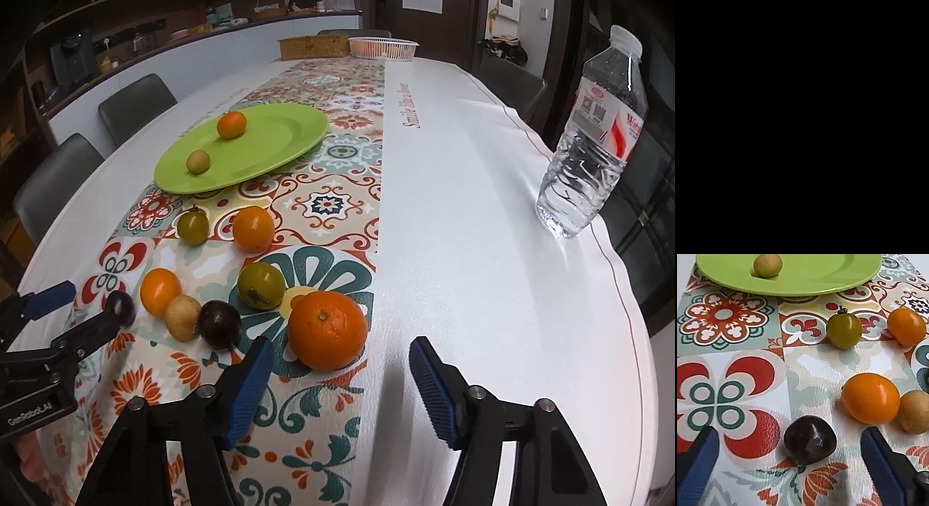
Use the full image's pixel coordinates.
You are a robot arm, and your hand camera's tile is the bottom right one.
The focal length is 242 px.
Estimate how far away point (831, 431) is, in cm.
12.9
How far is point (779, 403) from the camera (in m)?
0.16
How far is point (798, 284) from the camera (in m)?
0.21
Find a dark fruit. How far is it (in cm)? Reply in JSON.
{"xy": [810, 439], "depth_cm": 12.4}
